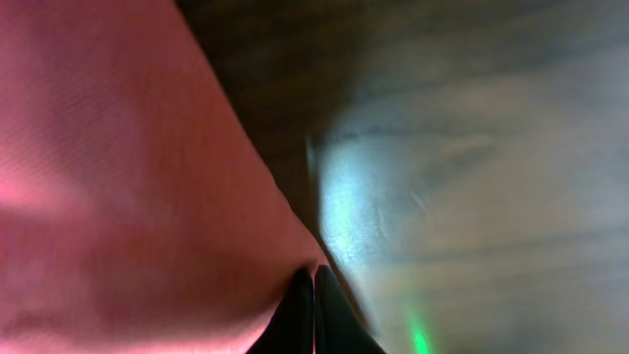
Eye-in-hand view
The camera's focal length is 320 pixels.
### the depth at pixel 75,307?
9.7 cm

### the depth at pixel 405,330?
14.3 cm

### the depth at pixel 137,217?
8.4 cm

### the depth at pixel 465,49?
6.7 cm

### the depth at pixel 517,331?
15.1 cm

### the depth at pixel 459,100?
7.5 cm

